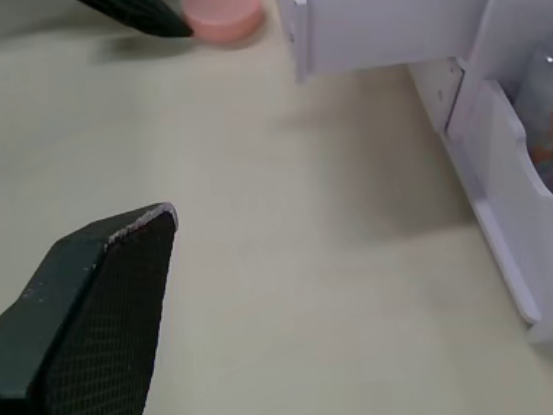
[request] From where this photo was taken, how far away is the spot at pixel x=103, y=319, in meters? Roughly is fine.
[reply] approx. 0.07 meters
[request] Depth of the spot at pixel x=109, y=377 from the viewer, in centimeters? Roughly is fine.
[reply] approx. 7 centimeters
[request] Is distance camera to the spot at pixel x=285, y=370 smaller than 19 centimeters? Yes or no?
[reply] no
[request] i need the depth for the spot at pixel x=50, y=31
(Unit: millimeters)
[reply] approx. 383 millimeters
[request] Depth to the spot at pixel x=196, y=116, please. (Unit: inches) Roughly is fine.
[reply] approx. 13 inches
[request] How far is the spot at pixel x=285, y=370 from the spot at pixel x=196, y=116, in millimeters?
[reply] approx. 158 millimeters
